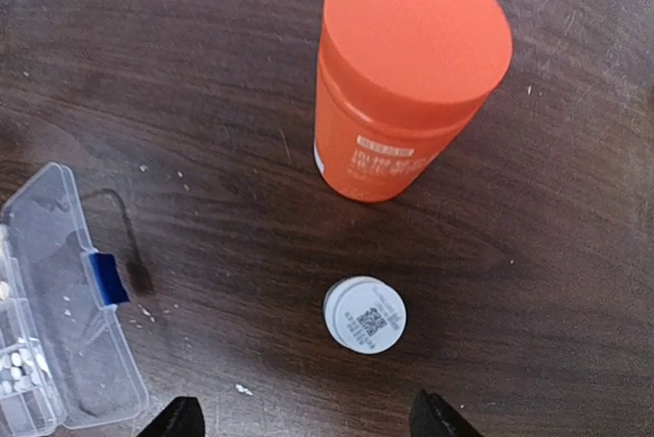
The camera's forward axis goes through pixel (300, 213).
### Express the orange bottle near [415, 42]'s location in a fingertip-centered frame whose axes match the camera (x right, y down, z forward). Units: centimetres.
[2.6, -9.6, -0.9]

